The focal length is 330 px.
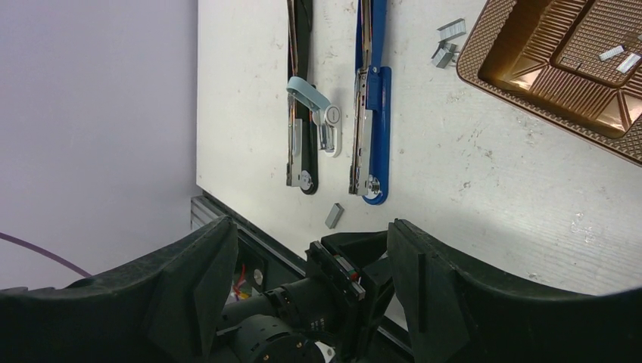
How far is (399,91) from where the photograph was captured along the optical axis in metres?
0.348

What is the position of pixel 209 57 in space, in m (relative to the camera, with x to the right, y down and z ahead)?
(-0.245, -0.278, 0.734)

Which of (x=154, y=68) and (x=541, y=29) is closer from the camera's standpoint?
(x=541, y=29)

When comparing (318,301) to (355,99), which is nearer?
(318,301)

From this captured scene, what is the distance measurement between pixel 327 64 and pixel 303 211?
0.212 m

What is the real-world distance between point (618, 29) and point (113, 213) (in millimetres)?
895

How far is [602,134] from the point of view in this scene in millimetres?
187

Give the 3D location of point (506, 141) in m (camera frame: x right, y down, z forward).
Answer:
(0.155, -0.033, 0.270)

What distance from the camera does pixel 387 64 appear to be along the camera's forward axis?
1.176 feet

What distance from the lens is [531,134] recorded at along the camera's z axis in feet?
0.839

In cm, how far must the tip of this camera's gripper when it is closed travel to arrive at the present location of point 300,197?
35.3

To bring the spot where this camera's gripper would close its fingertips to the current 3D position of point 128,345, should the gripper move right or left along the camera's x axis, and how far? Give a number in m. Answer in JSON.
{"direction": "left", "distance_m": 0.035}

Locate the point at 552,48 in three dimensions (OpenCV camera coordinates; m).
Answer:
(0.170, -0.096, 0.236)

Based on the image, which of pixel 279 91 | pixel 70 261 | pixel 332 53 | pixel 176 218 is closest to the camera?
pixel 332 53

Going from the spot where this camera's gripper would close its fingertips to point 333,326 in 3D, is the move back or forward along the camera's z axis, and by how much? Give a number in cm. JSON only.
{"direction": "forward", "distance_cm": 14.4}

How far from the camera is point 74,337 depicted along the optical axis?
5.3cm

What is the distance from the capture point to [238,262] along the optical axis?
0.653 m

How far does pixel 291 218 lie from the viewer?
1.715 feet

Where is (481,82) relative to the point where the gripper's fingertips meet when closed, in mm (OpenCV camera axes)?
(120, -89, 85)

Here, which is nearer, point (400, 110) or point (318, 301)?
point (318, 301)

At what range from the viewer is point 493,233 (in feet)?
0.930

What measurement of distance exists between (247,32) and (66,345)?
62.1 centimetres

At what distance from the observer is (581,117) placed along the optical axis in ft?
0.710

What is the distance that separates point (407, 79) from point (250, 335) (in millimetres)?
277

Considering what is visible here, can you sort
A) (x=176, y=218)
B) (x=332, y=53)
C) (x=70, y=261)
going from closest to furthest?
(x=332, y=53) → (x=70, y=261) → (x=176, y=218)

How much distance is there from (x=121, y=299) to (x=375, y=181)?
0.326 metres

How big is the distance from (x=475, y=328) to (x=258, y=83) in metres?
0.561
